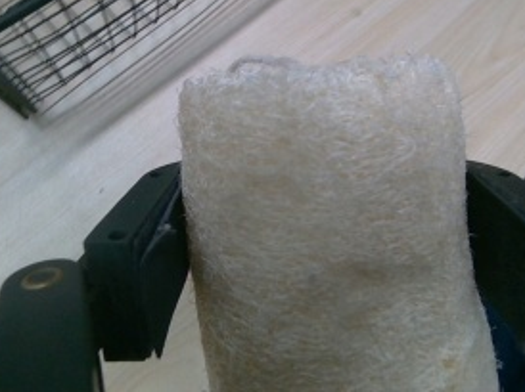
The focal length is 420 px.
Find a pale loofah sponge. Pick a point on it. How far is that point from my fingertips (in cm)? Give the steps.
Where the fingertips would meet: at (323, 186), depth ≈ 11.2 cm
Pale loofah sponge: at (340, 310), depth ≈ 7.4 cm
Forward = object depth - fingertip depth = 7.4 - 11.2 = -3.8 cm
Right of the fingertips ≈ -0.1 cm
Down from the fingertips ≈ 2.0 cm
Total distance = √(forward² + right² + down²) = √((-3.8)² + (-0.1)² + 2.0²) = 4.3 cm
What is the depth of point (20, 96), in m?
0.16
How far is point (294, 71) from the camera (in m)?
0.07
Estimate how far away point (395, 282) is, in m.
0.07
